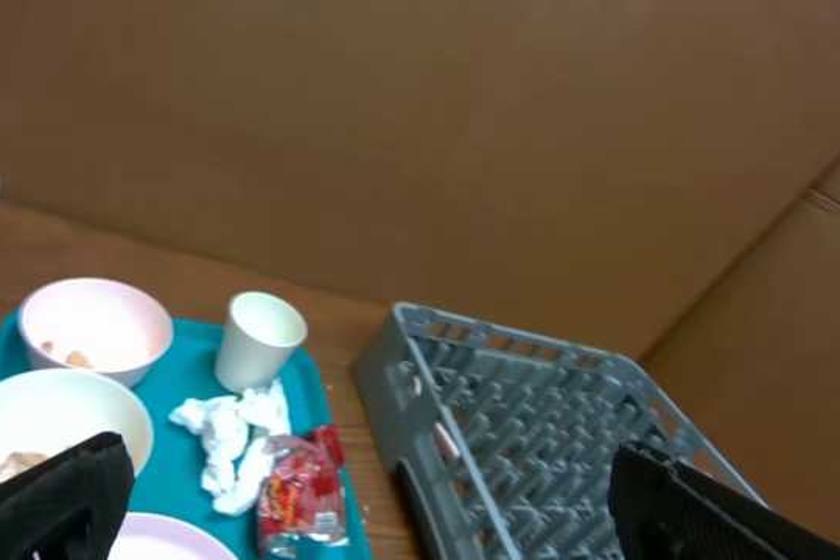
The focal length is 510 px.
I'm trying to figure out which is closer to the gripper's fingertips, the teal tray located at (168, 492) or the cup. Which is it? Answer: teal tray
which way would the bowl located at (50, 406) have to go, left or right, to be in the middle of the frame horizontally? Answer: right
In the image, to move the bowl located at (50, 406) to the cup, is the direction down or up? Answer: up
